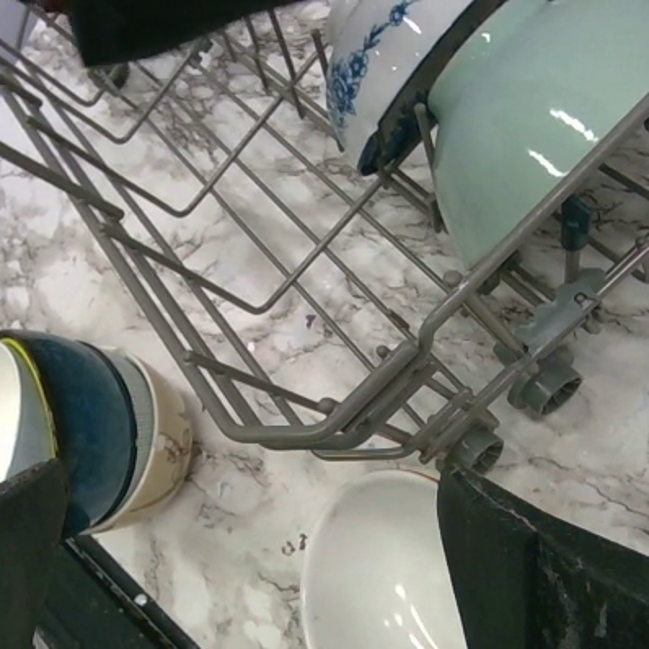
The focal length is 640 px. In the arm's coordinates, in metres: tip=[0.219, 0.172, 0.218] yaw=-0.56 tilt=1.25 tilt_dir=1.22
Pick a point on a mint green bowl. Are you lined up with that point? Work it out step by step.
Mint green bowl: pixel (551, 72)
Where the gripper would land if lowered vertically: (487, 544)
Gap right in the picture ≈ 0.075 m
Gap up in the picture ≈ 0.134 m
Picture right, in the arm's axes = (cos(yaw), sin(yaw)) = (cos(-0.56), sin(-0.56)) = (0.847, -0.531)
Picture up, in the arm's axes = (-sin(yaw), cos(yaw)) = (0.531, 0.847)
Move = gap right × picture right + gap up × picture up = 0.075 × (0.847, -0.531) + 0.134 × (0.531, 0.847) = (0.135, 0.074) m
New position = tip + move = (0.219, 0.172) + (0.135, 0.074) = (0.354, 0.246) m
Length of the move = √(0.135² + 0.074²) = 0.154 m
Lined up (within 0.02 m)? 0.154 ≥ 0.02, so no
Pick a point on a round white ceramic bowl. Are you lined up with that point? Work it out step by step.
Round white ceramic bowl: pixel (377, 599)
Where the gripper would land if lowered vertically: (487, 544)
Gap right in the picture ≈ -0.045 m
Gap up in the picture ≈ -0.025 m
Picture right, in the arm's axes = (cos(yaw), sin(yaw)) = (cos(-0.56), sin(-0.56)) = (0.847, -0.531)
Picture up, in the arm's axes = (-sin(yaw), cos(yaw)) = (0.531, 0.847)
Move = gap right × picture right + gap up × picture up = -0.045 × (0.847, -0.531) + (-0.025) × (0.531, 0.847) = (-0.051, 0.003) m
New position = tip + move = (0.219, 0.172) + (-0.051, 0.003) = (0.168, 0.175) m
Length of the move = √((-0.051)² + 0.003²) = 0.051 m
Lined up (within 0.02 m)? 0.051 ≥ 0.02, so no
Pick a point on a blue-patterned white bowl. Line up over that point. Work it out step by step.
Blue-patterned white bowl: pixel (392, 48)
Where the gripper would land if lowered vertically: (487, 544)
Gap right in the picture ≈ 0.021 m, ignoring height (the point only appears left of the landing spot because of the viewpoint)
Gap up in the picture ≈ 0.181 m
Picture right, in the arm's axes = (cos(yaw), sin(yaw)) = (cos(-0.56), sin(-0.56)) = (0.847, -0.531)
Picture up, in the arm's axes = (-sin(yaw), cos(yaw)) = (0.531, 0.847)
Move = gap right × picture right + gap up × picture up = 0.021 × (0.847, -0.531) + 0.181 × (0.531, 0.847) = (0.114, 0.142) m
New position = tip + move = (0.219, 0.172) + (0.114, 0.142) = (0.333, 0.314) m
Length of the move = √(0.114² + 0.142²) = 0.182 m
Lined up before moving (within 0.02 m)? 0.182 ≥ 0.02, so no
